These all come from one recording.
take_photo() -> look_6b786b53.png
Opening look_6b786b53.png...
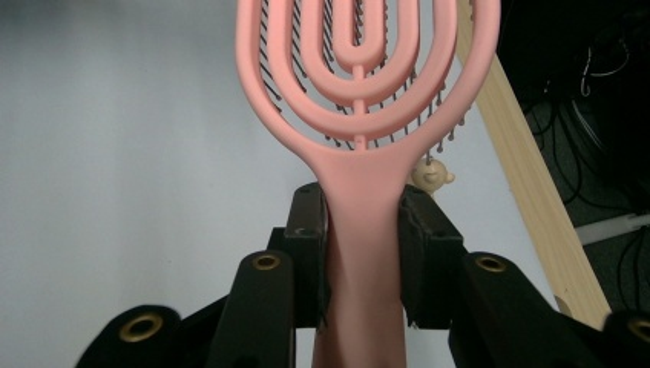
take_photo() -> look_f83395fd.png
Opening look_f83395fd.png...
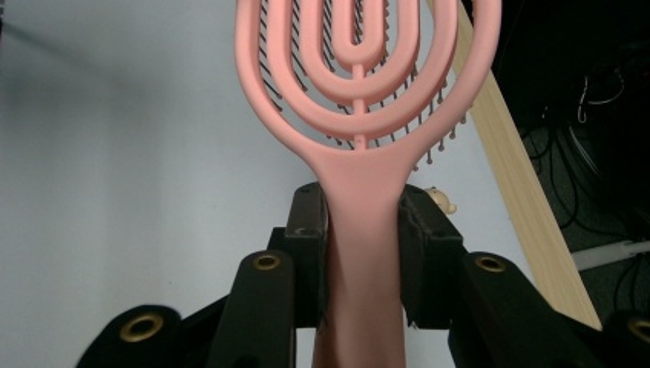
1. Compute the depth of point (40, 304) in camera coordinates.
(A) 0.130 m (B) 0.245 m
(B)
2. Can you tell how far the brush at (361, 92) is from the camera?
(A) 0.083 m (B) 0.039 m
(A)
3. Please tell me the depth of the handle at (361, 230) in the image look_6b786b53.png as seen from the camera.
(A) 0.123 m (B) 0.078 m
(B)
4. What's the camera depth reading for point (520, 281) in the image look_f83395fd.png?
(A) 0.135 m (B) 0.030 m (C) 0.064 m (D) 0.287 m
(C)
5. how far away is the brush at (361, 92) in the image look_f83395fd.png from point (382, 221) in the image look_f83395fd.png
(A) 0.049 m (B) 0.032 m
(B)
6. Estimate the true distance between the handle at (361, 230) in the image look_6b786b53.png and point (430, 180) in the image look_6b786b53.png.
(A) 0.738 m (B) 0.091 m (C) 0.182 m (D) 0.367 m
(C)
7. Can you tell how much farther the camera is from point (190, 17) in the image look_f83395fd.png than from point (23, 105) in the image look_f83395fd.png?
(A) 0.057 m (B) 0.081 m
(B)
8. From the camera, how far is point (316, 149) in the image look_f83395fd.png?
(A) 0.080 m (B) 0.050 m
(A)
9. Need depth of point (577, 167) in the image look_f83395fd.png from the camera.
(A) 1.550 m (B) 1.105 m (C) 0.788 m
(A)
